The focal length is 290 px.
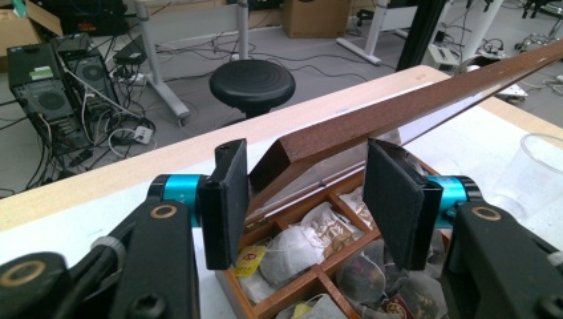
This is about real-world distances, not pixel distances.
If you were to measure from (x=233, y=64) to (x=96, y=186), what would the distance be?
0.86 meters

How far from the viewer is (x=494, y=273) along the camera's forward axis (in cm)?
5.3

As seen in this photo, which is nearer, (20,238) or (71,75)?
(20,238)

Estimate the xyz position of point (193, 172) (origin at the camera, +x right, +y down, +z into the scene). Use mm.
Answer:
(-115, 16, 376)

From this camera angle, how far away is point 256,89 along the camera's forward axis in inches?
39.16

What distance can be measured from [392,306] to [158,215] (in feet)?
0.70

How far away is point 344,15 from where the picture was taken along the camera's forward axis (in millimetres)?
2587

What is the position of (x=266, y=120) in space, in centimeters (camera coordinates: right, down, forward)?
(-2.7, -6.7, 49.7)

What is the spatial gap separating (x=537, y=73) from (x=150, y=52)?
3012 mm

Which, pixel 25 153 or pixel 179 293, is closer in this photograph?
pixel 179 293

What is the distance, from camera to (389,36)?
2.80m

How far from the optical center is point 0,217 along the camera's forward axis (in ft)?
1.05

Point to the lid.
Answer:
(345,133)

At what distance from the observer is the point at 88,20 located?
7.382 ft

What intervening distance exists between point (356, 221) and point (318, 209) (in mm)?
39

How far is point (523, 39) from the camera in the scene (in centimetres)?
278.8

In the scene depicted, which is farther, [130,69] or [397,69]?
[130,69]

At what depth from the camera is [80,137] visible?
4.383 ft
